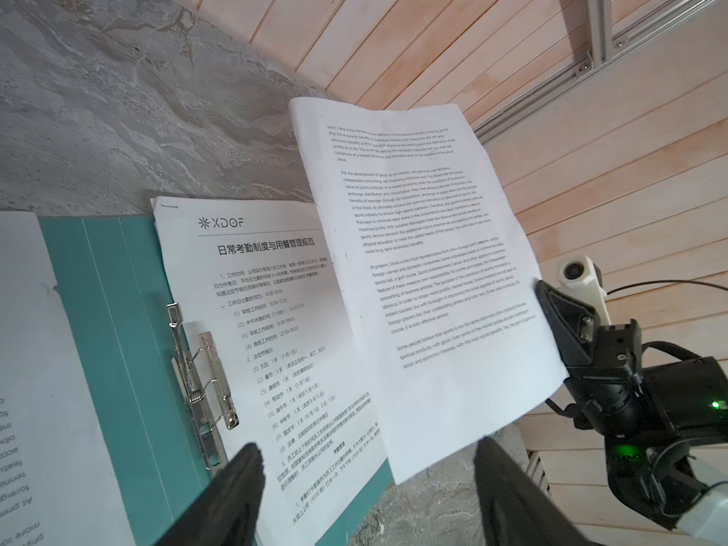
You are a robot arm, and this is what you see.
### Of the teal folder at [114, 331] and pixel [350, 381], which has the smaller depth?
the teal folder at [114, 331]

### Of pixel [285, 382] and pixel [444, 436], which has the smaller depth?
pixel [444, 436]

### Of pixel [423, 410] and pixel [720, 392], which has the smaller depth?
pixel [423, 410]

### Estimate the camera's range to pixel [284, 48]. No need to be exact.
46 cm

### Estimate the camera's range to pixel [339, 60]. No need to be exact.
51 cm

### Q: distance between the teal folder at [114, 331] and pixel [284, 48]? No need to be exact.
43 cm

